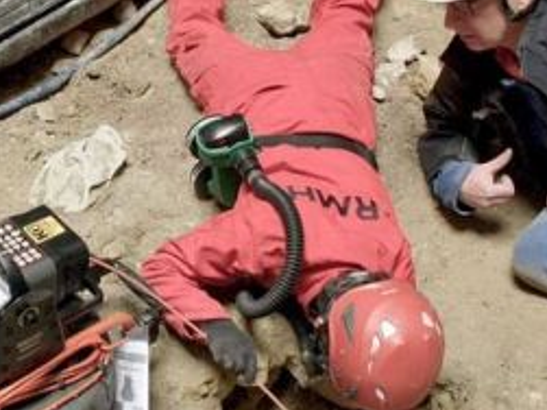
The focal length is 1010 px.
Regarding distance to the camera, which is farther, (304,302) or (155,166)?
(155,166)

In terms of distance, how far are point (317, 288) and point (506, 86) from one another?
777 mm

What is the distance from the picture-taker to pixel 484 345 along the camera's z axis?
2.67 meters

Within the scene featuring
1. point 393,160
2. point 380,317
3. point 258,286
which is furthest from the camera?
point 393,160

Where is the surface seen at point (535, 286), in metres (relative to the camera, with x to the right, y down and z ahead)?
(0.71, 0.22, 2.79)

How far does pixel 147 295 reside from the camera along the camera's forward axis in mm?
2492

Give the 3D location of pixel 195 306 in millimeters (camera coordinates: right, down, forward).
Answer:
(-195, 252, 2500)

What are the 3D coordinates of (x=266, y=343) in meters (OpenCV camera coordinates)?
(-0.02, 0.36, 2.65)

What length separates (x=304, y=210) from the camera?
2.63m

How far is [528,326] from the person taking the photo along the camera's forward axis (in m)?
2.71

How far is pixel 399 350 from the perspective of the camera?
87.8 inches

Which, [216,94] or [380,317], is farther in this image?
[216,94]

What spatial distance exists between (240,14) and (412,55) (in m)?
0.64

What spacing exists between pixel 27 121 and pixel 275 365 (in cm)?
120

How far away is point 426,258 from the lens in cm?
291

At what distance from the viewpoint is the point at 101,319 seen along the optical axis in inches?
92.8

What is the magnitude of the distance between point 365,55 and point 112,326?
1.46m

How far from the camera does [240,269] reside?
2.59 meters

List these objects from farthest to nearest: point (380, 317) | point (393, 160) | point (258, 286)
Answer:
point (393, 160) → point (258, 286) → point (380, 317)

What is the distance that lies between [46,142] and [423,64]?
1255mm

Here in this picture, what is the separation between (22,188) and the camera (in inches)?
118

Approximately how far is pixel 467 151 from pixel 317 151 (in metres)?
0.47

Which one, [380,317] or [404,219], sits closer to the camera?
[380,317]
